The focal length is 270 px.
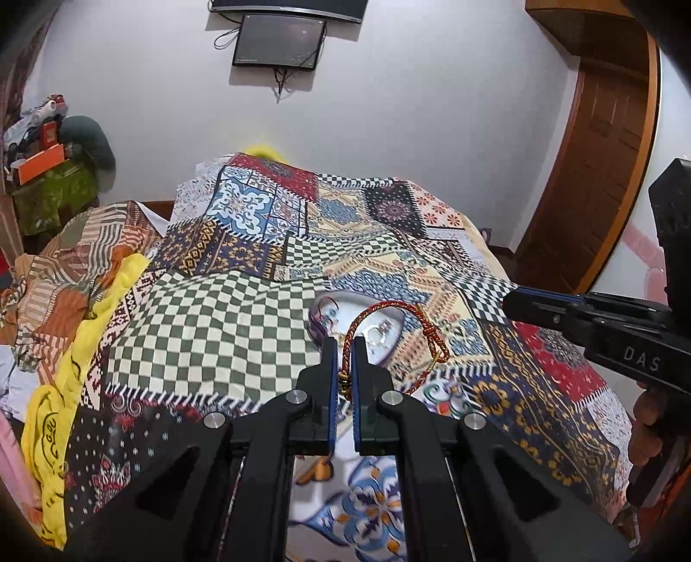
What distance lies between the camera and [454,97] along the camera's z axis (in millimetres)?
1182

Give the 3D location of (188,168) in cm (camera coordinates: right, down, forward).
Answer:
(-83.4, -58.2, 114.4)

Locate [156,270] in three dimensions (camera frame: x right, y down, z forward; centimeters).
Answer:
(-30.8, -1.3, 35.3)

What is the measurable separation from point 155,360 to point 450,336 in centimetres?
30.8

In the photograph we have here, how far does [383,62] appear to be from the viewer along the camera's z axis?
3.310ft

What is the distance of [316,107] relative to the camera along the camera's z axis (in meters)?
1.12

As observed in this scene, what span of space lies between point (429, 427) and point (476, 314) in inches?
11.04

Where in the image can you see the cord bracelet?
(429, 332)

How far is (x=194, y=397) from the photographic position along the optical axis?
7.58 inches

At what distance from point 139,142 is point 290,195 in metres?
1.16

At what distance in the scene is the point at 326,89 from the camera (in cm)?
107.0

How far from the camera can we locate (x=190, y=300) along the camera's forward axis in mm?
265

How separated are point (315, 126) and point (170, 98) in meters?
0.80

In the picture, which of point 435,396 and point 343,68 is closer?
point 435,396

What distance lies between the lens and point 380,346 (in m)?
0.25

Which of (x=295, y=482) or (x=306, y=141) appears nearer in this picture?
(x=295, y=482)

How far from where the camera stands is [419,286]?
0.35 metres

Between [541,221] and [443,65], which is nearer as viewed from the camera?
[443,65]
